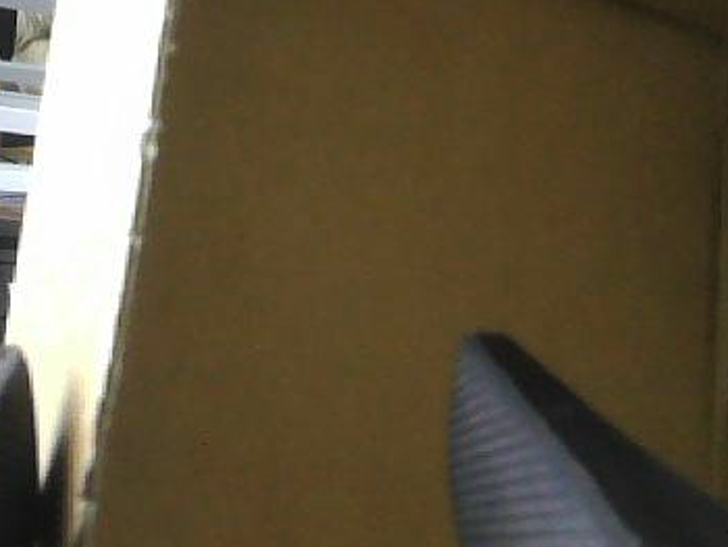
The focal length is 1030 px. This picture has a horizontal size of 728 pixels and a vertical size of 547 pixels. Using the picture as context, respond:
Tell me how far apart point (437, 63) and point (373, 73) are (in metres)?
0.02

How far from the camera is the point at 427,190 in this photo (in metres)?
0.22

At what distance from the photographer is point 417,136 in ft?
0.73

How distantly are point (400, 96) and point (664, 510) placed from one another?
14.7 centimetres

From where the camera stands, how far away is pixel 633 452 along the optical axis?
0.314 ft

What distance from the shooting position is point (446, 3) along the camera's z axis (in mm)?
230

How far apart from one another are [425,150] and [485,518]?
0.12m

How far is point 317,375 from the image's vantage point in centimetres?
20.6

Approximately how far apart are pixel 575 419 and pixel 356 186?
0.12 meters

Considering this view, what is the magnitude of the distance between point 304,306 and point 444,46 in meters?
0.07

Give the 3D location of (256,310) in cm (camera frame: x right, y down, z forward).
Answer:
(-2.1, 0.7, 20.0)

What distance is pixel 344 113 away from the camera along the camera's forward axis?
0.21 meters

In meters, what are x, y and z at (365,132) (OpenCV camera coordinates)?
(0.000, -0.030, 0.217)

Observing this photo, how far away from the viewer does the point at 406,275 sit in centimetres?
21.9

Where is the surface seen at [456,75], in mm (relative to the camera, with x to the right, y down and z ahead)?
(21, -44, 230)

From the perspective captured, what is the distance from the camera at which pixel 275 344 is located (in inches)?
7.93

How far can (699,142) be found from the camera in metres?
0.26
